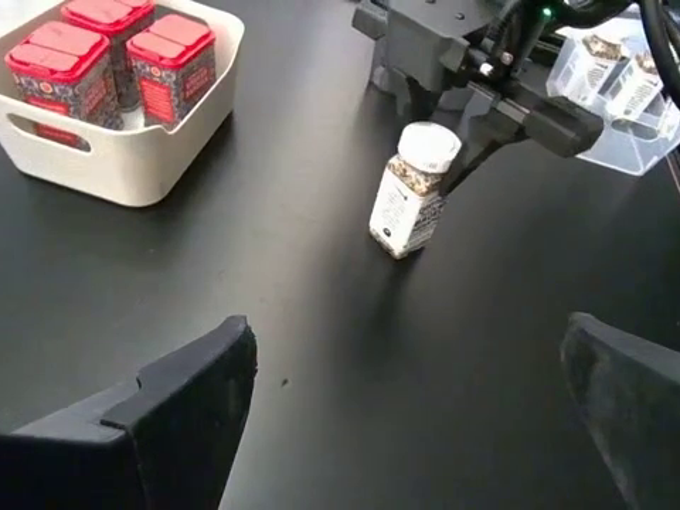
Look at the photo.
> Is 6 inches more than the distance from the fingertips to the white-lidded jar at <411, 190>?
(A) Yes (B) No
B
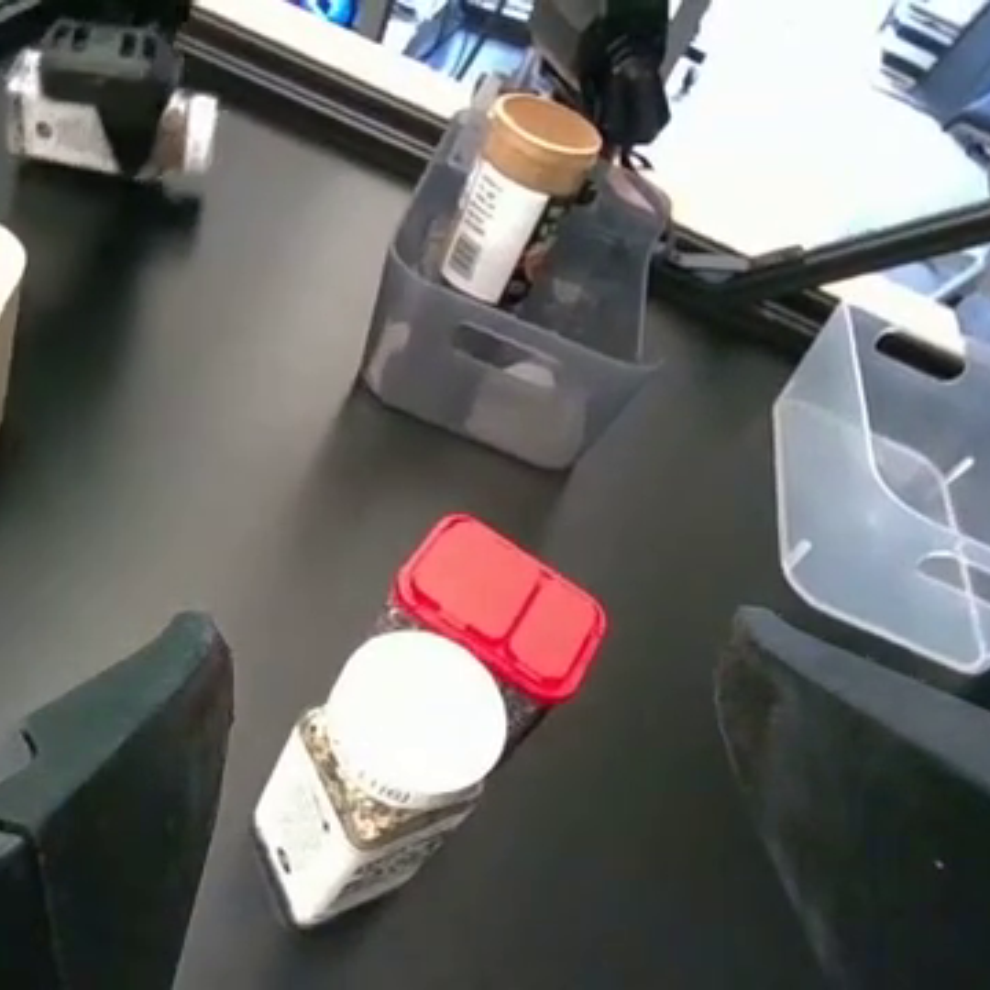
> Is 13 inches more than the distance from the fingertips to the red box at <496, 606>?
(A) No (B) Yes
B
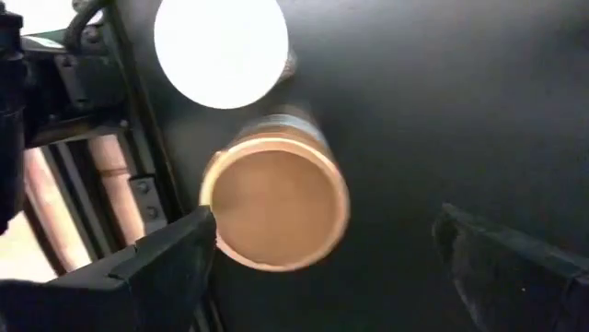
> Is 1.6 inches more than the distance from the fingertips to the round white-lidded jar at <221, 48>?
(A) No (B) Yes
A
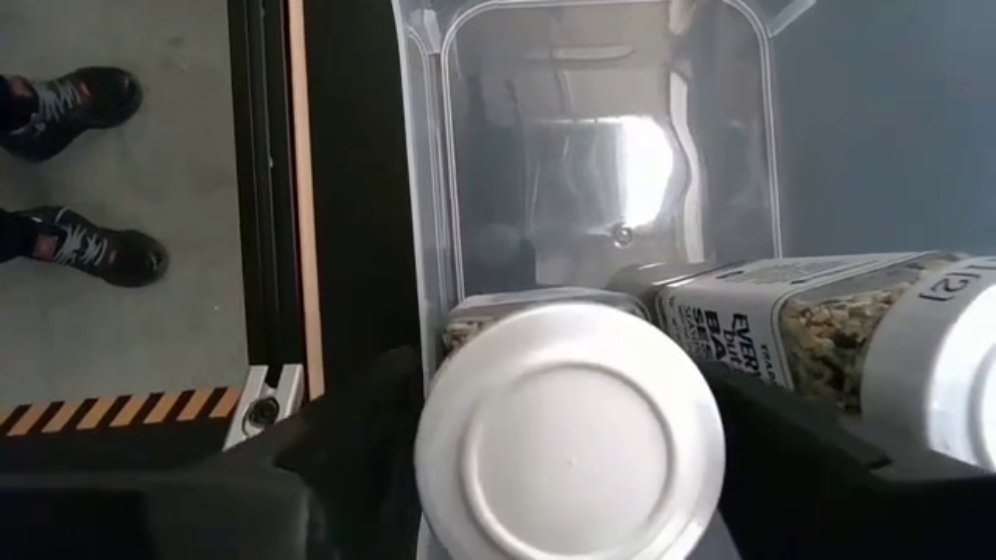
> Is 0.6 inches more than the distance from the fingertips to the white-lidded jar?
(A) No (B) Yes
A
